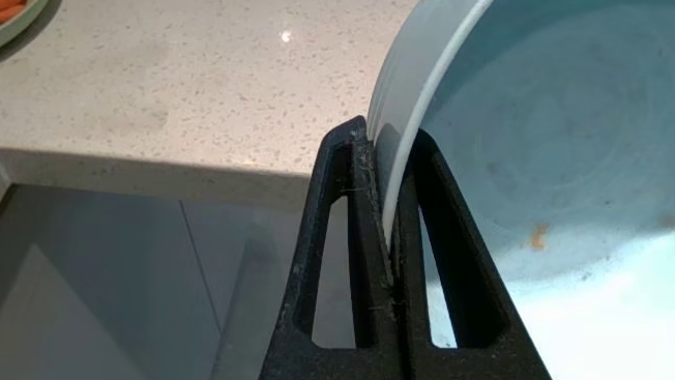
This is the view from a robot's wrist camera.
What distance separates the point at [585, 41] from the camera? Around 7.7 inches.
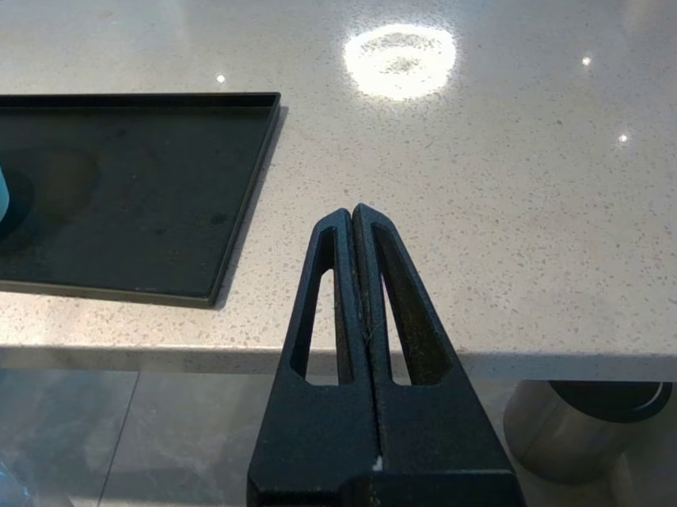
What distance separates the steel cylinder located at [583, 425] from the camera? Around 33.1 inches.
